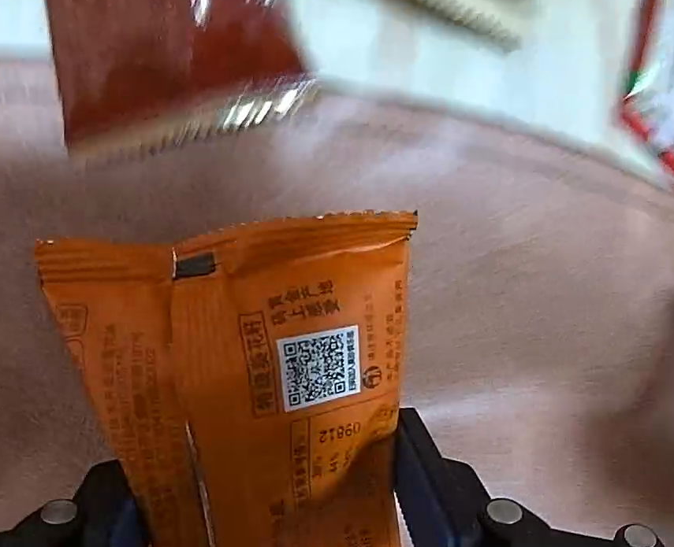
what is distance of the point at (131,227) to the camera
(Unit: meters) approx. 0.117 m
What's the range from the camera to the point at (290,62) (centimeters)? approx. 11.2 cm
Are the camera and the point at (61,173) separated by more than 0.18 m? no
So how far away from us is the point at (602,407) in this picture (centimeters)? approx. 16.7 cm
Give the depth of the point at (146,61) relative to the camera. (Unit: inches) approx. 4.1 in
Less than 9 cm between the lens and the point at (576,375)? no
